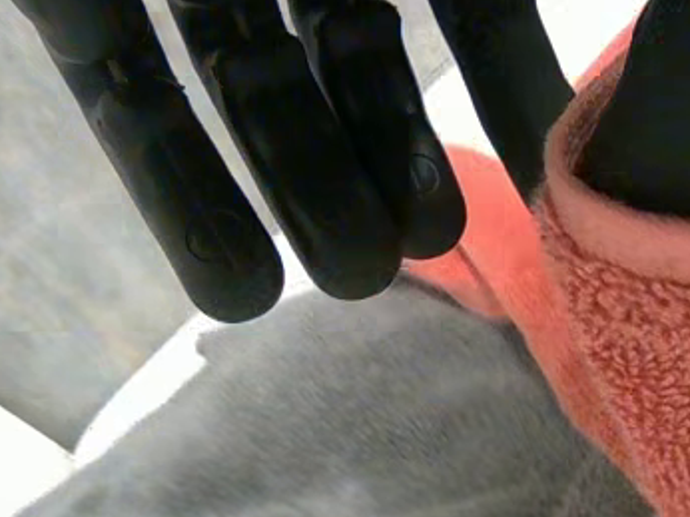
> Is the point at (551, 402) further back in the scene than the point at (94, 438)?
No
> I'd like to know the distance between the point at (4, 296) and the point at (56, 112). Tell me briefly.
~14.0cm
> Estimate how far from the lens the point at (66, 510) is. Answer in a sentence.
It's about 35.9cm away.
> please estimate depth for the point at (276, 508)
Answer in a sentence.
It's roughly 30.4cm from the lens.
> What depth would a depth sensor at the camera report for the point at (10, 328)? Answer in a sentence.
That's 61.3cm.
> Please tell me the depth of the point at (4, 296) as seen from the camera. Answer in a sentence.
I'd say 60.5cm.
